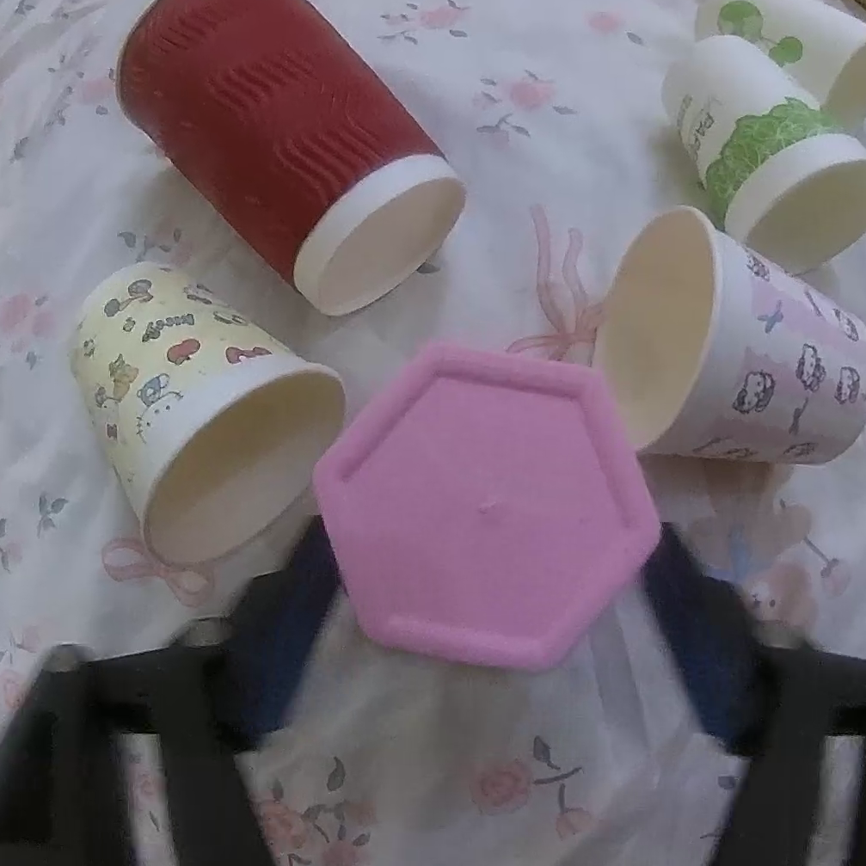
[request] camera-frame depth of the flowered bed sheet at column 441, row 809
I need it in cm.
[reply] 13.3
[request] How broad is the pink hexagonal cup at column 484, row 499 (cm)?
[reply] 4.7
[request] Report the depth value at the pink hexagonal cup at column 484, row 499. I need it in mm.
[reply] 76
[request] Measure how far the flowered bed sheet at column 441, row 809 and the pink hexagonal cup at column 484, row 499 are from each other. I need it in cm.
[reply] 13.4
